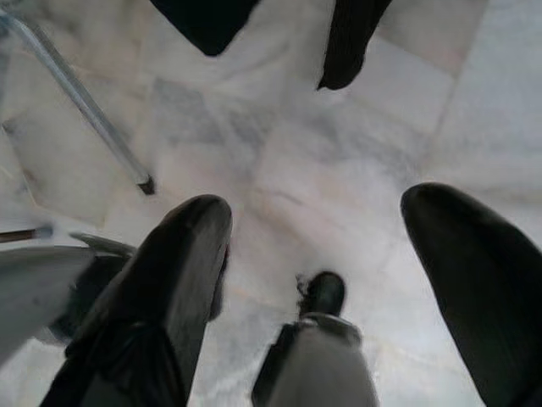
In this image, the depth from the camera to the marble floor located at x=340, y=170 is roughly 64 centimeters.
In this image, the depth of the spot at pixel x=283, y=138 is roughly 65 centimeters.
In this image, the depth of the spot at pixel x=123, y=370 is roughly 6 centimeters.
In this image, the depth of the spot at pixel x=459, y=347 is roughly 8 centimeters.
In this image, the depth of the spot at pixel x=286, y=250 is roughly 65 centimeters.
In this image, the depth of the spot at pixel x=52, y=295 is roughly 29 centimeters.
